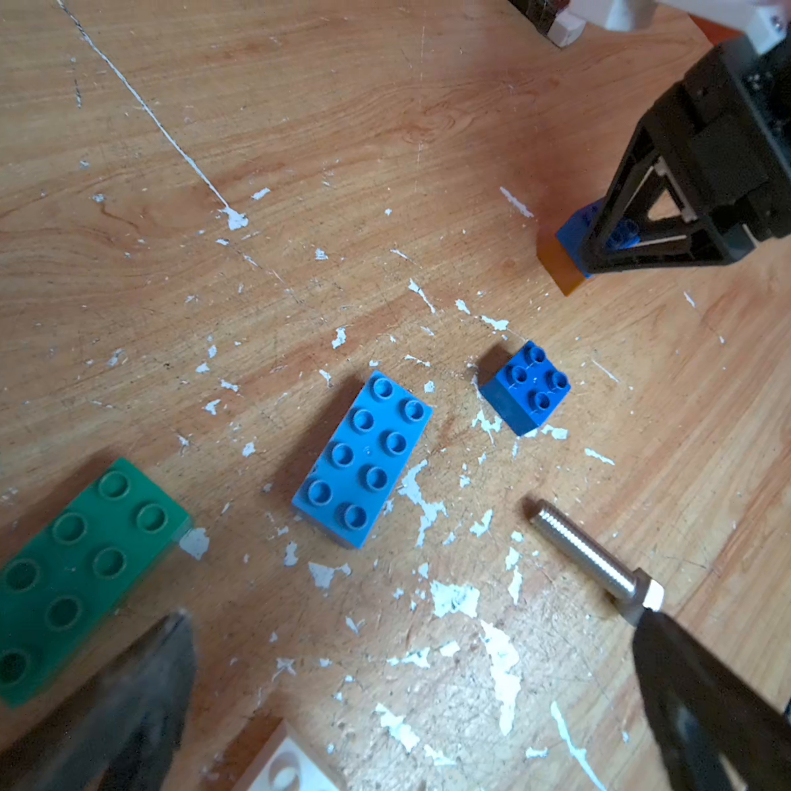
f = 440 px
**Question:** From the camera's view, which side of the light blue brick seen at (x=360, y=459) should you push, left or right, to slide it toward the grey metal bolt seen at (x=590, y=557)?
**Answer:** left

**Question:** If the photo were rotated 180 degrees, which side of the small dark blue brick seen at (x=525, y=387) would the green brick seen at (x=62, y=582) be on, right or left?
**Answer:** right

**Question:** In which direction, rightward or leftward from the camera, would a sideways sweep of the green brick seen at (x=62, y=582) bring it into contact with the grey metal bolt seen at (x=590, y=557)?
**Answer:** rightward

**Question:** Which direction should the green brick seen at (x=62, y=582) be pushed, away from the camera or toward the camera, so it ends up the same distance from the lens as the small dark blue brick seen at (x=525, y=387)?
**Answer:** away from the camera

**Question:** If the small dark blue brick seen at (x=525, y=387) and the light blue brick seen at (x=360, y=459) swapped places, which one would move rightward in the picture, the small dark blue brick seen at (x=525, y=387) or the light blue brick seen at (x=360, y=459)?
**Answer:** the light blue brick

